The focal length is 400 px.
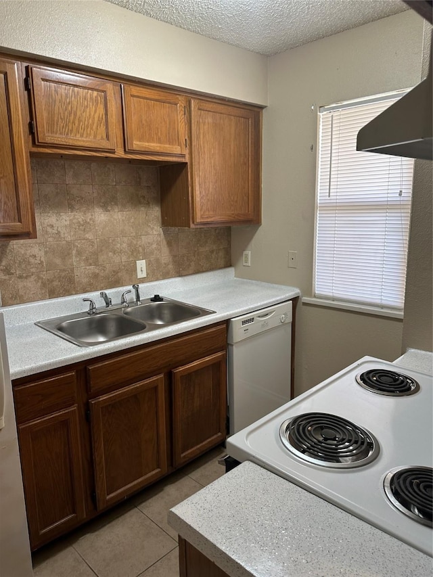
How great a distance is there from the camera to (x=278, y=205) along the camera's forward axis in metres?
2.90

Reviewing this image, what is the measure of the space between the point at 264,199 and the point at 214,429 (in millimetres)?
1638

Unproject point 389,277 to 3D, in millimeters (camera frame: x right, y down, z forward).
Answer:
(1031, -69, 2416)

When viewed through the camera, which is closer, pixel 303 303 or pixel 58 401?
pixel 58 401

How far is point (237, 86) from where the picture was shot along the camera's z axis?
2.63 meters

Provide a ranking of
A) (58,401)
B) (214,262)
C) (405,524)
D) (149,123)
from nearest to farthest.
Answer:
(405,524) → (58,401) → (149,123) → (214,262)

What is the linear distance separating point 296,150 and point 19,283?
1918 mm

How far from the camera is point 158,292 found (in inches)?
110

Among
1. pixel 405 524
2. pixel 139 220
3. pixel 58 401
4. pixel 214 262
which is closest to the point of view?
pixel 405 524

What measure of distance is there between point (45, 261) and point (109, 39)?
1191mm

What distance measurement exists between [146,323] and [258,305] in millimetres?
741

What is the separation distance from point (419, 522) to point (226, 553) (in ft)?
1.25

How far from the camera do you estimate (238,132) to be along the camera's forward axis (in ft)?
9.05

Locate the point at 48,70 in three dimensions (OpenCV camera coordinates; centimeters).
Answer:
(-77, -101, 186)

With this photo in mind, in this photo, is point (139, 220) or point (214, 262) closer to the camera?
point (139, 220)

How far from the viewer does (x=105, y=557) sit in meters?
1.84

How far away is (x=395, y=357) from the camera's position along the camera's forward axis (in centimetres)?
246

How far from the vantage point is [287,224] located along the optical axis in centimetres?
287

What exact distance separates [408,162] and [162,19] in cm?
155

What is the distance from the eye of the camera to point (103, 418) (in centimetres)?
192

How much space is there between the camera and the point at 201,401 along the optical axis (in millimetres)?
2367

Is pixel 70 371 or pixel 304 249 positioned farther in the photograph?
pixel 304 249

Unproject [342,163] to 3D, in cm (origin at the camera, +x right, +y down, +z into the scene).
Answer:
(78, -78, 251)
